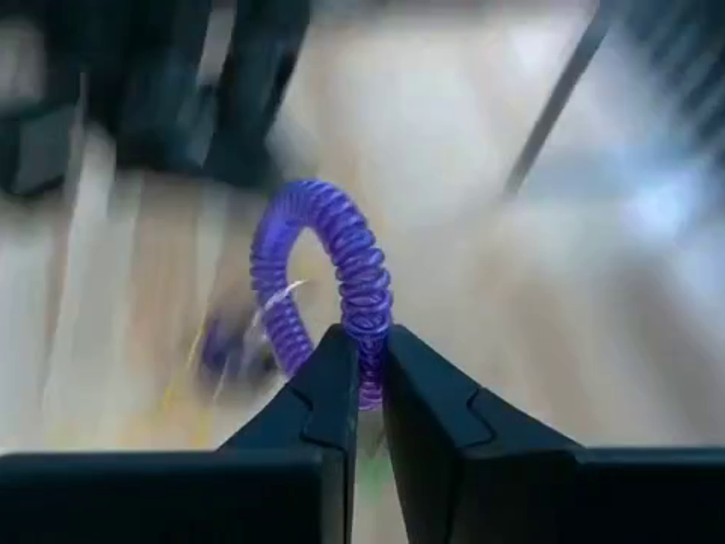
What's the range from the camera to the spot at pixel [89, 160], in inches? 13.6 inches.
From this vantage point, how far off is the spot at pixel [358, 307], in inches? 4.0 inches.
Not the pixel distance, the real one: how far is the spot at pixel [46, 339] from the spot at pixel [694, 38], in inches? 21.6 inches.
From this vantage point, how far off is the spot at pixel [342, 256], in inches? 4.1 inches.
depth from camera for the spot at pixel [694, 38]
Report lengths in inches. 17.1 inches.
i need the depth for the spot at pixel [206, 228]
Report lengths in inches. 12.6 inches.
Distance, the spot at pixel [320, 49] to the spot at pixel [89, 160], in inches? 8.1 inches.
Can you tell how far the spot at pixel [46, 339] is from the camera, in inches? 11.0 inches.
